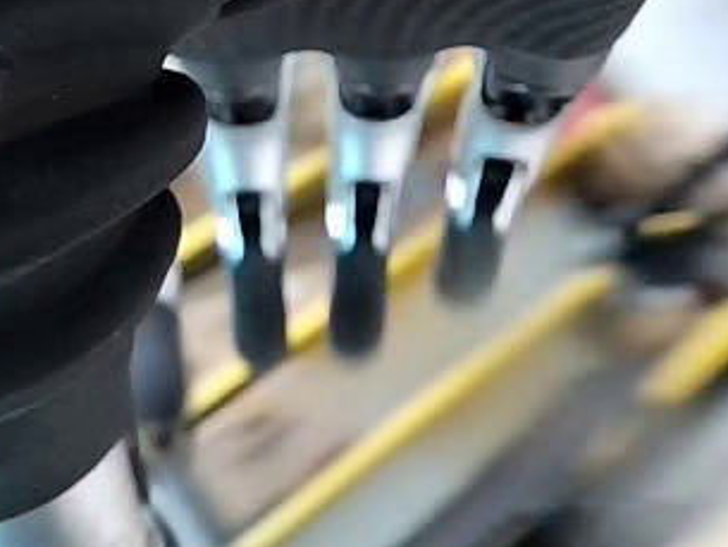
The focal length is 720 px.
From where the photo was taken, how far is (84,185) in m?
0.057

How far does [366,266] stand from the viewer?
0.552ft

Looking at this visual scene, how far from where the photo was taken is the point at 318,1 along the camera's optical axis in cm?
9.6

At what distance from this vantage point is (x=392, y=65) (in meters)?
0.124

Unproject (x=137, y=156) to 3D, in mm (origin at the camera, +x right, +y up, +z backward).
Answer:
(-20, 10, -62)

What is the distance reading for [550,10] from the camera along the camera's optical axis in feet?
0.340

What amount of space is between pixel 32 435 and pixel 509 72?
0.307ft

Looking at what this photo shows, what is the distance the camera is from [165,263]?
0.086 meters

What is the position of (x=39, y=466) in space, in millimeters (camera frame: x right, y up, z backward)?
(-46, -27, -95)

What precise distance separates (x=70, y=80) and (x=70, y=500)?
77mm

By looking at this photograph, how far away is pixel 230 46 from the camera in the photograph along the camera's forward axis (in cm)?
10.5

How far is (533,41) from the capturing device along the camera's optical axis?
112 mm

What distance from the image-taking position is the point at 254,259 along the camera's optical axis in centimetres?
16.1

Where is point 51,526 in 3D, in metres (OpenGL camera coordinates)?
(-0.051, -0.041, -0.109)
